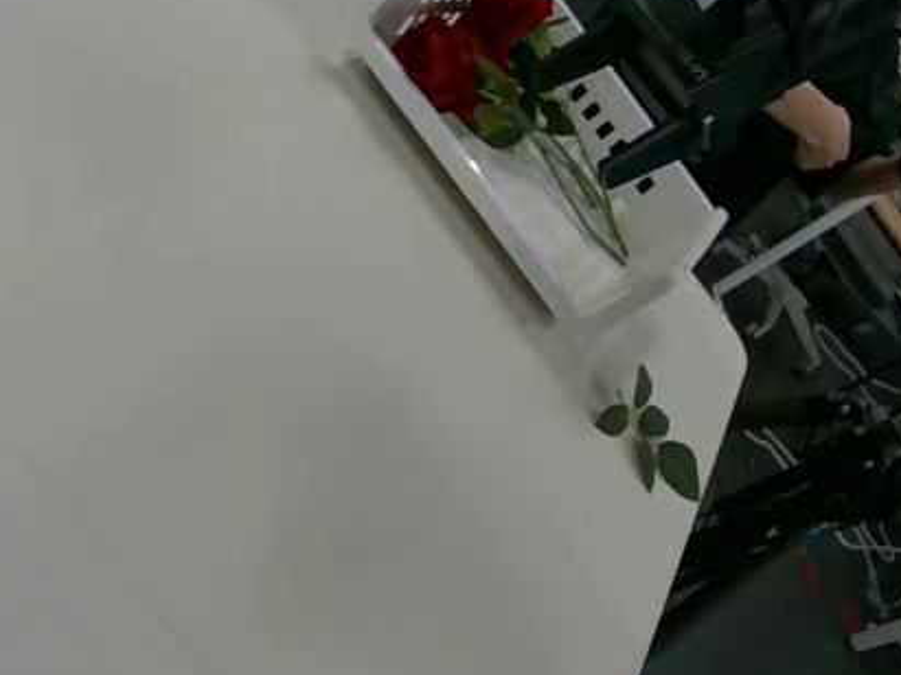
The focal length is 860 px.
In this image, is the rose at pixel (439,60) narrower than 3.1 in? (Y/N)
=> Y
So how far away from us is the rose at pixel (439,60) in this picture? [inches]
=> I'd say 29.3 in.
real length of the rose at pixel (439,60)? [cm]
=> That's around 8.7 cm.
